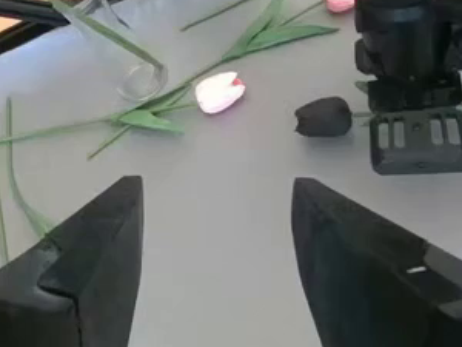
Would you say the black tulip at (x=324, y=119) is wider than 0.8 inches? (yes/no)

yes

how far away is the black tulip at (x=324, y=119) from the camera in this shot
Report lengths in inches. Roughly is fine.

That's 16 inches.

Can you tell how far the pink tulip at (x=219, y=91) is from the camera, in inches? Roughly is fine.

It's 19 inches away.

